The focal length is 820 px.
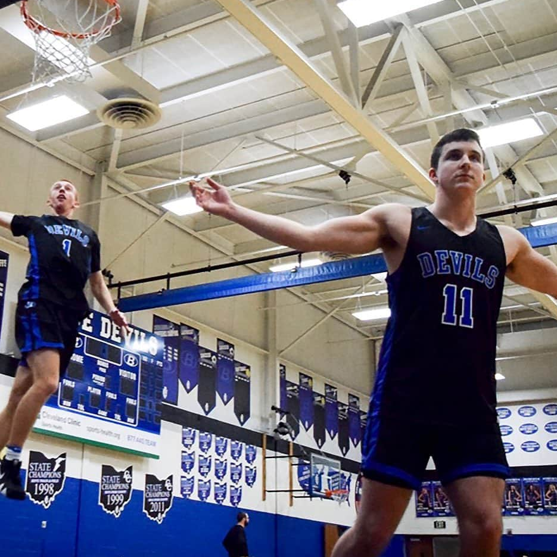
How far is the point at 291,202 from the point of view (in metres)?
16.3

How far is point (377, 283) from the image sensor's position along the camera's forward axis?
19.0 m

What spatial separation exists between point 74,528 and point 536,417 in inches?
514

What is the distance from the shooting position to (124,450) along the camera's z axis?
43.3 ft

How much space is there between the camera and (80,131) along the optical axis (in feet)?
43.3

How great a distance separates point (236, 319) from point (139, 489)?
488cm

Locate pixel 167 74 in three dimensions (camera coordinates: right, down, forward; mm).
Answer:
(-1630, -2995, 12062)

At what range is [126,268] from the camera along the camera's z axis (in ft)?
48.2

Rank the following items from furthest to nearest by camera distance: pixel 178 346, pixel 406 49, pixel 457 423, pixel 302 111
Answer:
pixel 178 346
pixel 302 111
pixel 406 49
pixel 457 423

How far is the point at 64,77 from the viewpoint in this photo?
818 centimetres

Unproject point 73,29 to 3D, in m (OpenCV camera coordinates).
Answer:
(-2.18, -2.65, 8.72)

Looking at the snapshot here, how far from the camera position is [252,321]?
59.6ft

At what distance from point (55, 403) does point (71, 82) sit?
193 inches

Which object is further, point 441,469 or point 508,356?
point 508,356

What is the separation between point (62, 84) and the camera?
9.72m

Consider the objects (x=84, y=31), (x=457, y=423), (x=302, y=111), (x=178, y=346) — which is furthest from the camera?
(x=178, y=346)

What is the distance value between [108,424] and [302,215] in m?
6.09

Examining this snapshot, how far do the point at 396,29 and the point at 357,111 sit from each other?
55.8 inches

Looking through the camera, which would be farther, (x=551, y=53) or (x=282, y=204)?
(x=282, y=204)

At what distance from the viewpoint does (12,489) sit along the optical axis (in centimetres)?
417

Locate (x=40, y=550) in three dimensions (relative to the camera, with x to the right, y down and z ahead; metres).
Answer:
(-3.42, 3.90, 11.64)

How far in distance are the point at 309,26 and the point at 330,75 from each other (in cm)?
141

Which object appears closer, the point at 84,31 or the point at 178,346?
the point at 84,31
